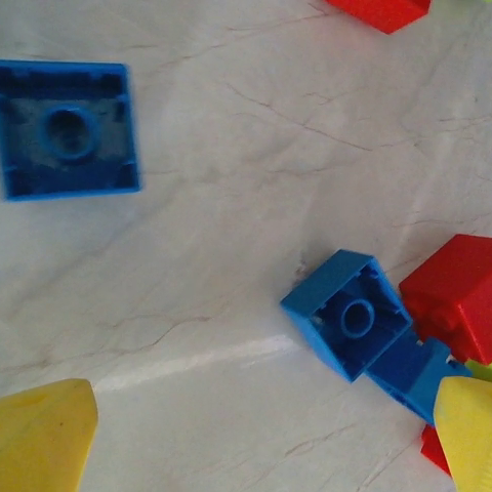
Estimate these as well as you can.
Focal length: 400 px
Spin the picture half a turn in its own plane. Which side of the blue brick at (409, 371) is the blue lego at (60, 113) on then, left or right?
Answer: Right.
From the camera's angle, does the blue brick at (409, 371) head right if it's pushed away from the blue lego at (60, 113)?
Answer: Yes.
